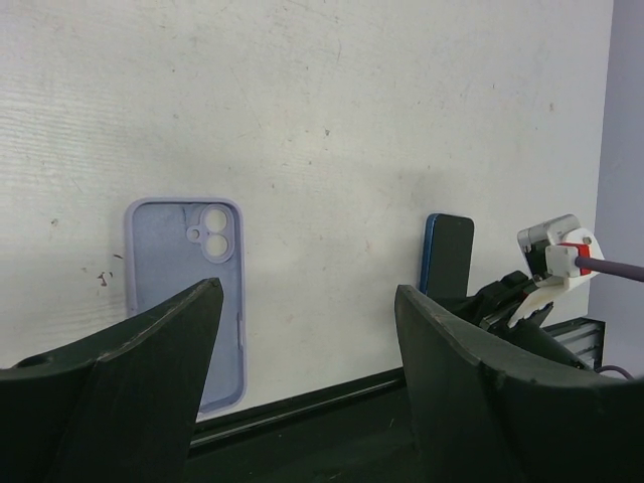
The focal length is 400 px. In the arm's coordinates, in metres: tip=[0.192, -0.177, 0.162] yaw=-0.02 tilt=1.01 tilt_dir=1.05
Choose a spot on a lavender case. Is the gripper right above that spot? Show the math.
Lavender case: at (184, 242)
Going straight down, the gripper lands at: (182, 262)
Error right in the picture: about 0.002 m
Error up in the picture: about 0.014 m
Picture right, in the arm's axes = (cos(yaw), sin(yaw)) = (cos(-0.02), sin(-0.02)) = (1.000, -0.020)
Picture up, in the arm's axes = (-sin(yaw), cos(yaw)) = (0.020, 1.000)
Move = error right * picture right + error up * picture up = 0.002 * (1.000, -0.020) + 0.014 * (0.020, 1.000) = (0.002, 0.014) m
New position = tip + move = (0.192, -0.177) + (0.002, 0.014) = (0.194, -0.163) m
Length of the move = sqrt(0.002^2 + 0.014^2) = 0.014 m
Lined up (within 0.02 m)? 0.014 < 0.02, so yes
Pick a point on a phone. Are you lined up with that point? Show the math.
Phone: at (448, 242)
Going straight down, the gripper lands at: (182, 262)
Error right in the picture: about 0.275 m
Error up in the picture: about 0.011 m
Picture right, in the arm's axes = (cos(yaw), sin(yaw)) = (cos(-0.02), sin(-0.02)) = (1.000, -0.020)
Picture up, in the arm's axes = (-sin(yaw), cos(yaw)) = (0.020, 1.000)
Move = error right * picture right + error up * picture up = 0.275 * (1.000, -0.020) + 0.011 * (0.020, 1.000) = (0.275, 0.005) m
New position = tip + move = (0.192, -0.177) + (0.275, 0.005) = (0.467, -0.172) m
Length of the move = sqrt(0.275^2 + 0.005^2) = 0.275 m
Lined up (within 0.02 m)? 0.275 >= 0.02, so no
